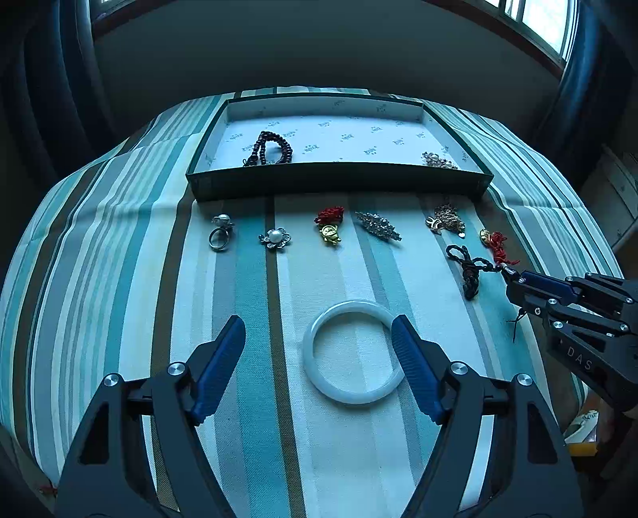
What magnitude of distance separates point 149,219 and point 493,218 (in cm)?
37.8

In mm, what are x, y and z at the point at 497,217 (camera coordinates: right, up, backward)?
(214, 49, -234)

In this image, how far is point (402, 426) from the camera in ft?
0.400

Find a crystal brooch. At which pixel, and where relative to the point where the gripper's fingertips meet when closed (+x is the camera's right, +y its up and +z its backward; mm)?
[378, 224], offset (51, 63, -73)

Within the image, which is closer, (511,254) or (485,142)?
(511,254)

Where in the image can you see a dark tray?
[339,183]

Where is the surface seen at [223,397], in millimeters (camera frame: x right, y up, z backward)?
(-60, -87, -128)

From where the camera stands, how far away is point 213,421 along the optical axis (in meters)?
0.118

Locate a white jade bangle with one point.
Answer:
(351,352)

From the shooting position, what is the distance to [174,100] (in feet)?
1.941

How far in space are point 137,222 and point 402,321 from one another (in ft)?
0.846

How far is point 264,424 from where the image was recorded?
0.121m

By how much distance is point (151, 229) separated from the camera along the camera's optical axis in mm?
201

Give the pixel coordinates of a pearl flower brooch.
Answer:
[275,238]

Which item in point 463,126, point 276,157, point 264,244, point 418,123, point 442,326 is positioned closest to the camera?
point 442,326

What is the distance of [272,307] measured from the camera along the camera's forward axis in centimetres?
16.6

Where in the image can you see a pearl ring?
(220, 233)

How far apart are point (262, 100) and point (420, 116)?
0.269 meters

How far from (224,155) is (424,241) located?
0.245m

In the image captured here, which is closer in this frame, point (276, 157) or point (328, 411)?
point (328, 411)

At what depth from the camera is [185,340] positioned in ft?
0.483

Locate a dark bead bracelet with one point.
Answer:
(271, 149)

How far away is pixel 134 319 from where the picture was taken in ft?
0.492
